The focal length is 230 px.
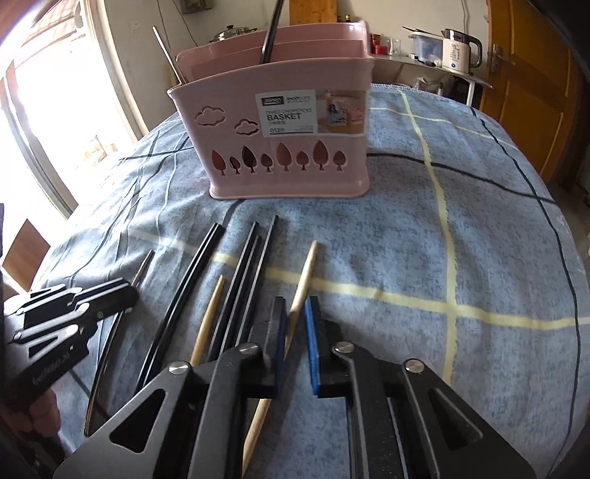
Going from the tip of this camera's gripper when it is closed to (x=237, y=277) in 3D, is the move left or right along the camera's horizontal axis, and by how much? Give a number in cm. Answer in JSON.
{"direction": "left", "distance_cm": 3.8}

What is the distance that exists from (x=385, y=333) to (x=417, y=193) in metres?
0.120

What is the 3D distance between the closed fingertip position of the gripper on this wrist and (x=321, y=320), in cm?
3.6

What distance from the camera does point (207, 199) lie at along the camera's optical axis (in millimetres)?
197

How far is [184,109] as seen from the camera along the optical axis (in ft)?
0.429

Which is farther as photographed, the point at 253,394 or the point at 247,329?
the point at 247,329

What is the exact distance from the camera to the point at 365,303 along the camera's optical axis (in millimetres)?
122

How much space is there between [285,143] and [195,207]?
9.9cm

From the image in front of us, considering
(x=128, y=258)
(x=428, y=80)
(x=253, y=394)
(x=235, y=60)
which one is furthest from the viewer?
(x=428, y=80)

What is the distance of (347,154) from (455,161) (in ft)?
0.483

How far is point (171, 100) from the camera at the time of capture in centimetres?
110.4

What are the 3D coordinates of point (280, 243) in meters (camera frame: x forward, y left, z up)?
(0.156, 0.009, 0.003)

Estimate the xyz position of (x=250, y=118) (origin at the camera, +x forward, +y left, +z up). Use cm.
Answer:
(13.6, 3.0, 8.9)

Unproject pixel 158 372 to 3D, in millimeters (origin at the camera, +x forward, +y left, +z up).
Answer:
(111, 87, -80)

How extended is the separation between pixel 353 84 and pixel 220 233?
0.468ft

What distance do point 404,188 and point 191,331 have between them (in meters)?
0.193

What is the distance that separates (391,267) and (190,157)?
26.7 centimetres

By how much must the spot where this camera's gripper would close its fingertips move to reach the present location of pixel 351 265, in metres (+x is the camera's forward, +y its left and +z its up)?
(0.009, -0.035, 0.025)

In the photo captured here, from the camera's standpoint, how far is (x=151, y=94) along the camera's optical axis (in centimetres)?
94.5

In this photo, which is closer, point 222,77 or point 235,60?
point 222,77

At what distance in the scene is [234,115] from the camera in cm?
13.5

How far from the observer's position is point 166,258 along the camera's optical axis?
0.162m

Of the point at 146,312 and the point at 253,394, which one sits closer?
the point at 253,394

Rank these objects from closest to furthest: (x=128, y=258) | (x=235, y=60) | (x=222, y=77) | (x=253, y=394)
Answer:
(x=253, y=394), (x=222, y=77), (x=235, y=60), (x=128, y=258)

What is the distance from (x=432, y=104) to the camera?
0.301m

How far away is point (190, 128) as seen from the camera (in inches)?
5.74

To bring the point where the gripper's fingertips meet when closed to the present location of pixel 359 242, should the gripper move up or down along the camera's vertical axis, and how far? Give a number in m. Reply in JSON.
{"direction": "up", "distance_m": 0.040}
